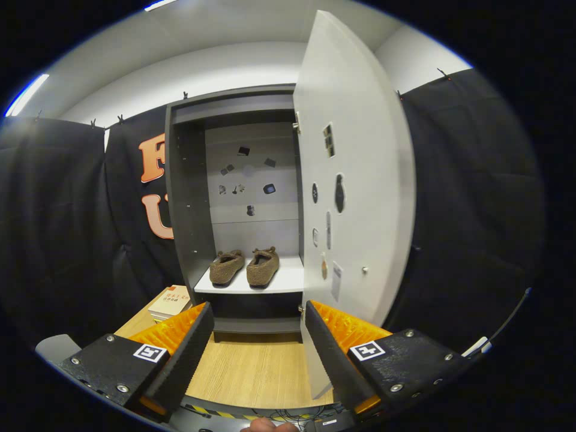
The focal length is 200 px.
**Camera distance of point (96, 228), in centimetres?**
About 73.2 centimetres.

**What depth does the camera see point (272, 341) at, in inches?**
22.5 inches or so.

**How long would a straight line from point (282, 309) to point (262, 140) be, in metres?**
Straight line: 0.722 metres.

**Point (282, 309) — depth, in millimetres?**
Roughly 638 millimetres.

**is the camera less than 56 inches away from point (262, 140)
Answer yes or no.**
yes

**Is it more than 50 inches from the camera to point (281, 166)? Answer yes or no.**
no

